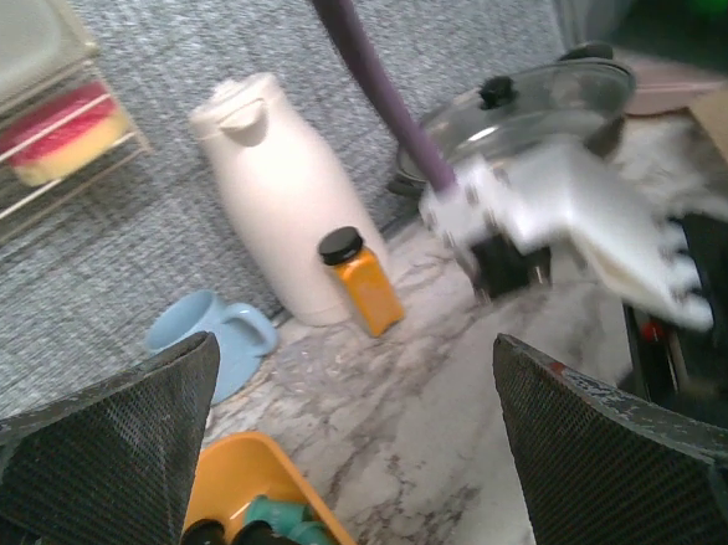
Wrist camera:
Input: Next: depth of the surface at (27, 317) minus depth of the surface at (1, 55).
A. 18.2 centimeters
B. 4.7 centimeters
C. 9.2 centimeters
D. 35.9 centimeters
Output: A.
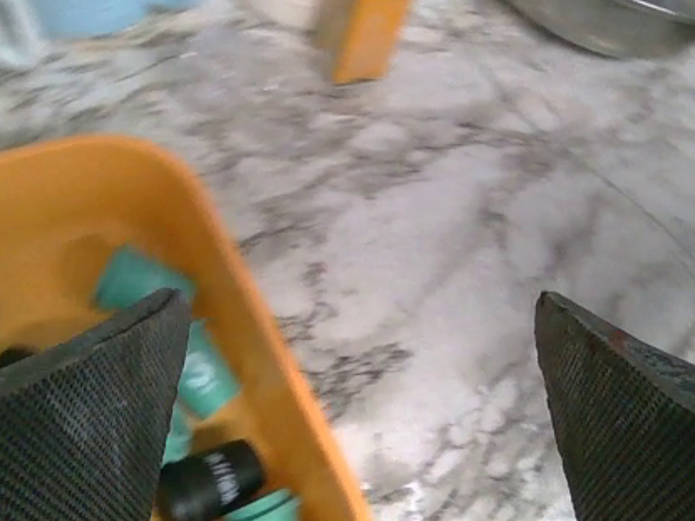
Input: Next: depth of the surface at (496, 196) minus depth of the surface at (200, 391).
A. 13.0 centimeters
B. 70.6 centimeters
C. 22.9 centimeters
D. 40.2 centimeters
Output: A.
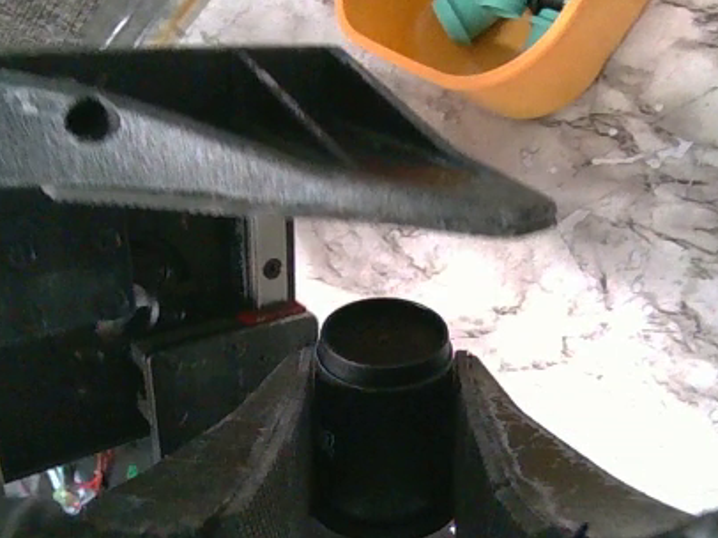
Input: Next: depth of the surface at (114, 368) minus depth of the surface at (106, 218).
Output: 2.3 centimeters
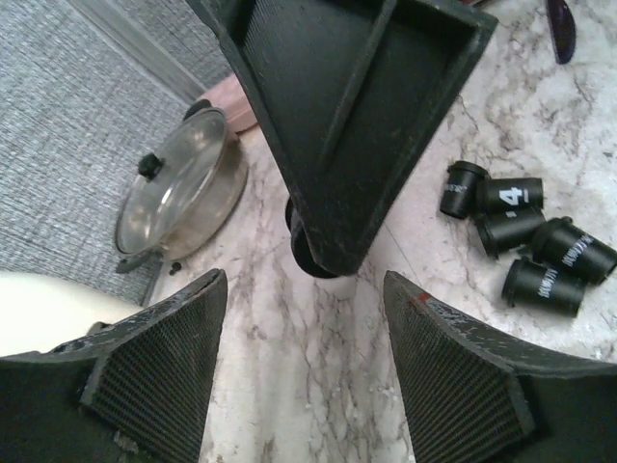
Input: Next: depth of the surface at (180, 62) minus depth of the surface at (300, 247).
A. 64.1 centimeters
B. 38.3 centimeters
Output: A.
